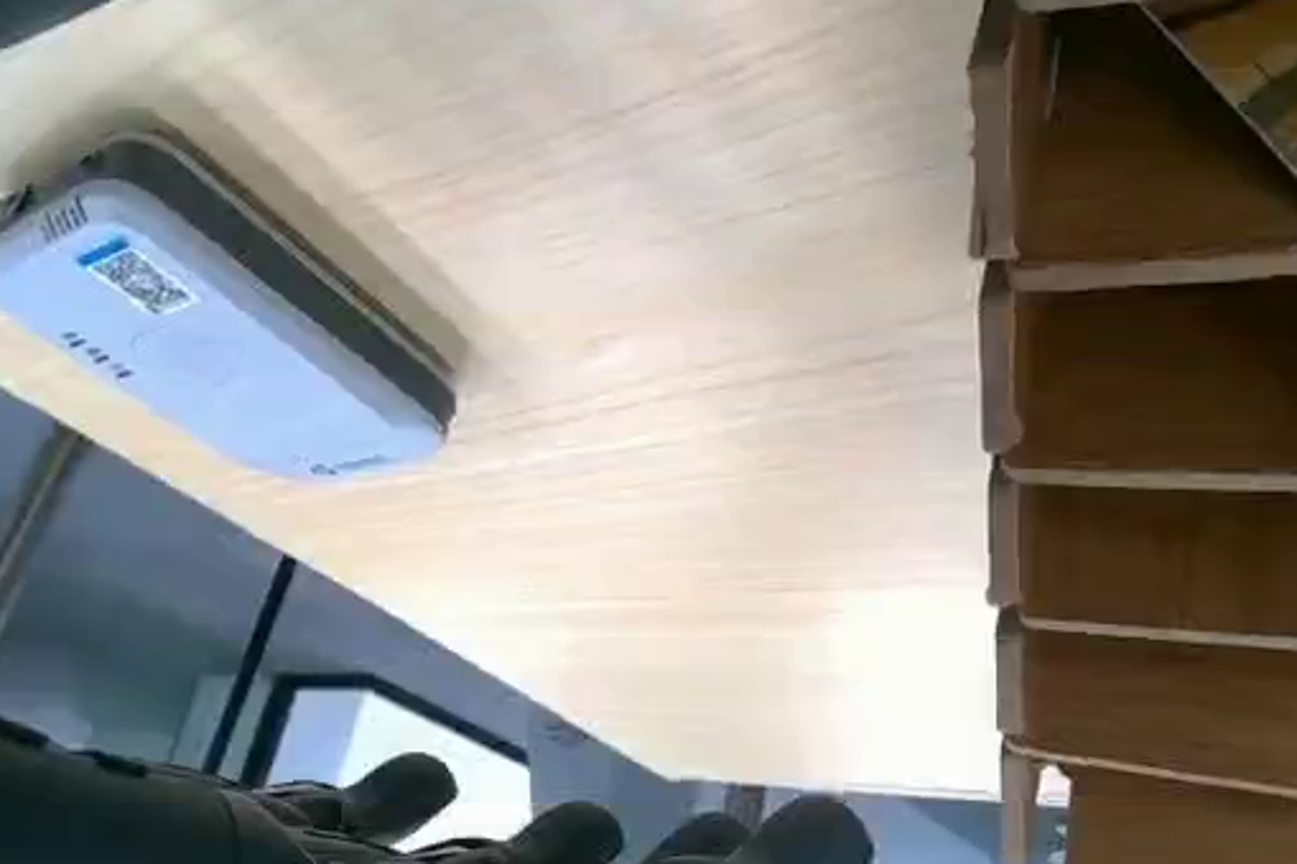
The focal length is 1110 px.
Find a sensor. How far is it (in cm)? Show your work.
Location: (215, 330)
Edge pixels: (30, 187), (429, 452)
Size in the image = sqrt((429 - 30)^2 + (452 - 187)^2) = 479 px
True size: about 12.3 cm
Distance from the camera = focal length * true size / size in the image = 1110 * 12.3 / 479 = 28.5 cm
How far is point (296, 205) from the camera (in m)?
0.282
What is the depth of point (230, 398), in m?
0.321
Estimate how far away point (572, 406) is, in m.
0.338
